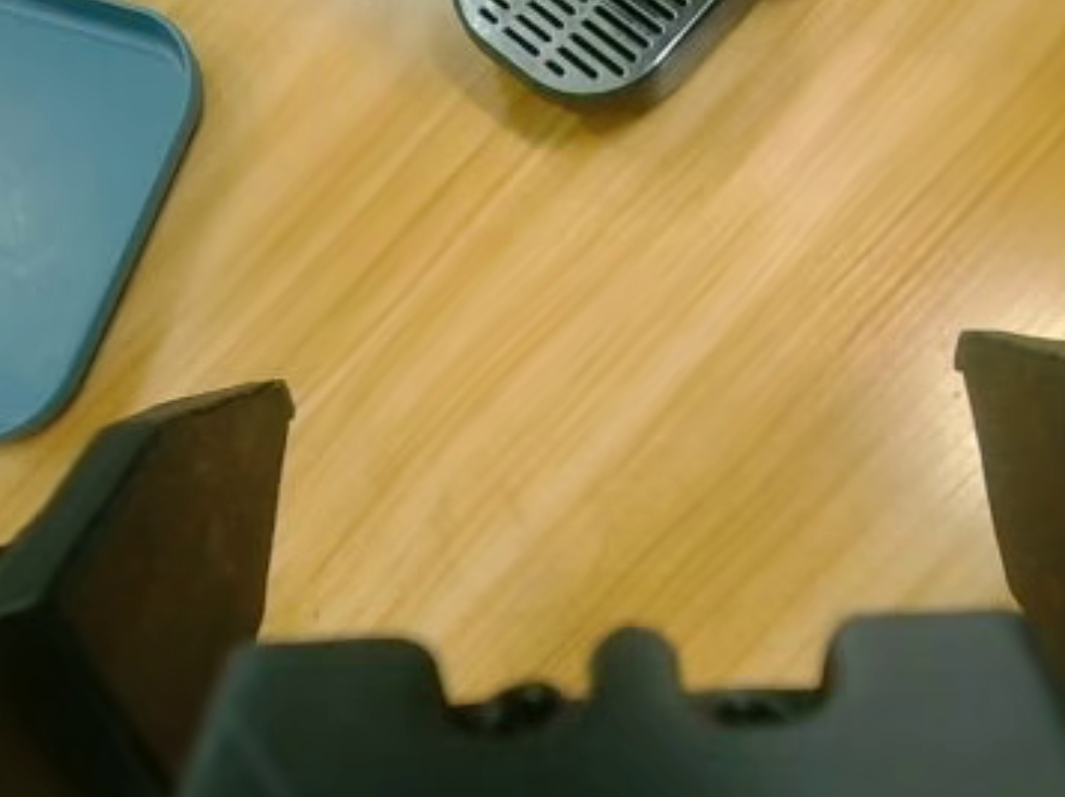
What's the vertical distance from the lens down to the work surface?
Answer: Approx. 28.1 centimetres
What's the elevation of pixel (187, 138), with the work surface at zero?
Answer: Approx. 0.0 centimetres
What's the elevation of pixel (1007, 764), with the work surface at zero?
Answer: Approx. 22.7 centimetres
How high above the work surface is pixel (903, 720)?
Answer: Approx. 22.6 centimetres
